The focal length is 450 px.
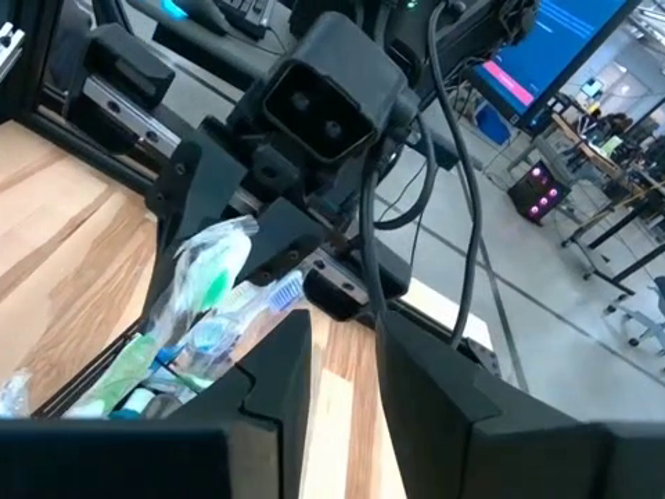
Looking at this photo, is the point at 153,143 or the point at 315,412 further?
the point at 315,412

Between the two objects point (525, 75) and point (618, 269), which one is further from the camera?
point (618, 269)

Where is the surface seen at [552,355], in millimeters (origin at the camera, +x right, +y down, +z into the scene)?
(1430, 693, 3039)

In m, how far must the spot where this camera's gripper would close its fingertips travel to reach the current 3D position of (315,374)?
0.42

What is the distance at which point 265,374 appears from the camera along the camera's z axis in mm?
70

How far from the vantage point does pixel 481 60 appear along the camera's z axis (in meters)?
0.49

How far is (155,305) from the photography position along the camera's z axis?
0.512 ft

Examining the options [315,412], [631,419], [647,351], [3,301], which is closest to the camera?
[3,301]

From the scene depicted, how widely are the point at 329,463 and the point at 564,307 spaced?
3788mm

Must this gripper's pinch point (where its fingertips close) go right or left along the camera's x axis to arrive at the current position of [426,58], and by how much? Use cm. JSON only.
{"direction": "right", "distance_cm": 6.3}

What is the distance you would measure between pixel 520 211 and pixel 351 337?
4659mm

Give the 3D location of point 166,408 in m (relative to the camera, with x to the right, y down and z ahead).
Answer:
(-0.107, 0.103, 0.284)

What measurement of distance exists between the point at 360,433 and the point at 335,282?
313mm

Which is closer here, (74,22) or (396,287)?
(396,287)

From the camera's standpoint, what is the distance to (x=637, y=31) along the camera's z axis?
454.9 centimetres

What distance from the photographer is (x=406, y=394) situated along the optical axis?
83 millimetres

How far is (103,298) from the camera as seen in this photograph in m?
0.41

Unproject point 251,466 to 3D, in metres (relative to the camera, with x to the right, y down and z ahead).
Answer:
(-0.008, 0.020, 0.042)

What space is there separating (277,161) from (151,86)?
0.06 metres

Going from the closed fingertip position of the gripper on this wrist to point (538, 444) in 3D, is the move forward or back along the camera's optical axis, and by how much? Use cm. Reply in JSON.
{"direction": "back", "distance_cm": 6.3}

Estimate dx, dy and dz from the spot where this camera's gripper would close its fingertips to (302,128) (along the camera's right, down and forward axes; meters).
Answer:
(-0.016, -0.073, 0.091)

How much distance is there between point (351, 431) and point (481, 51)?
1.370ft

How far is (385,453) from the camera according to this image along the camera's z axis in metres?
0.49

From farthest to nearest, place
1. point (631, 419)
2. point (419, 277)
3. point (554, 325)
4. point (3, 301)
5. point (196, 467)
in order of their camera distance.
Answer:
point (554, 325) > point (631, 419) > point (419, 277) > point (3, 301) > point (196, 467)

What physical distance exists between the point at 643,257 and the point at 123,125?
17.229ft

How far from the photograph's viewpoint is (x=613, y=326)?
4.05 meters

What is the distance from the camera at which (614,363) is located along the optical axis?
3528 mm
